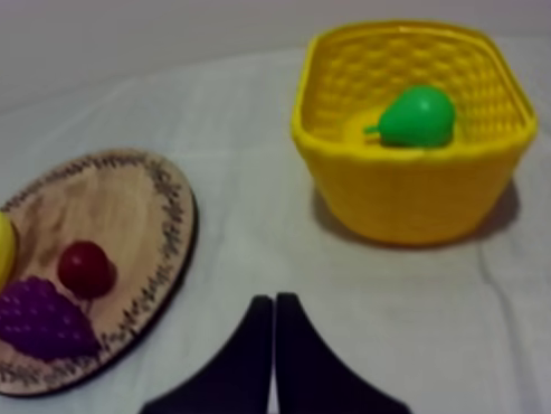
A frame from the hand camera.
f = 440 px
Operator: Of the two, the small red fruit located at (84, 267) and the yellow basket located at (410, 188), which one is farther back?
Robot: The small red fruit
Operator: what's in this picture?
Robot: A yellow basket holding a green pear-shaped fruit sits on a pale cloth, next to a round wooden board with some other toy-like fruit and with dark gripper fingers in front.
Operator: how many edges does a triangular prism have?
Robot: A triangular prism has 9 edges.
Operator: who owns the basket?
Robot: I can't tell who owns it from a photo.
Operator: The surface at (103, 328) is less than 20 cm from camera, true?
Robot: Nope
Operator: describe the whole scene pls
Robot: The surface is covered in a whitish cloth, with a yellow basket at the upper right that has a green pear in it. On the left is a round wooden board with a dark patterned rim, holding purple grapes, a round red fruit and something yellow cut off by the frame. Two dark gripper fingers point in from the bottom edge.
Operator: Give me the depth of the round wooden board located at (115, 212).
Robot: 42.3 cm
